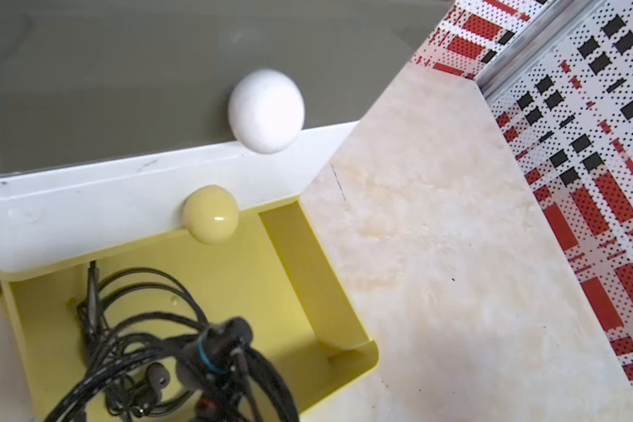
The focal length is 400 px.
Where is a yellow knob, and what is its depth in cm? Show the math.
Location: (210, 212)
Edge pixels: (195, 191), (227, 238)
Apparent size = √((227 - 195)² + (238 - 191)²) = 57 px
Real size ≈ 2.7 cm
Depth = focal length × real size / apparent size = 400 × 2.7 / 57 = 18.9 cm
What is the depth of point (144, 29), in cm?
11.2
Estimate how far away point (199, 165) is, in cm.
18.4
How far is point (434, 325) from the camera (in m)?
0.388
